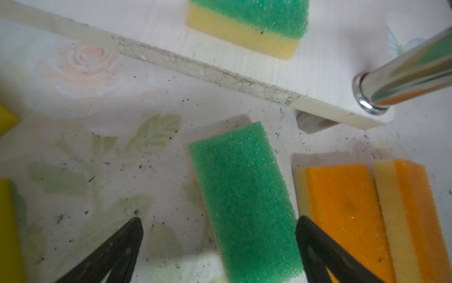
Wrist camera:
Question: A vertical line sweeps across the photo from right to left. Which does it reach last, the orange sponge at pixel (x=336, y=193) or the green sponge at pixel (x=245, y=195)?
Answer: The green sponge.

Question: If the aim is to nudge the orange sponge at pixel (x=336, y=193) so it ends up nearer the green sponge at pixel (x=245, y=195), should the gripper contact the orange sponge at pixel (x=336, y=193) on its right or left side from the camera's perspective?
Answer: Right.

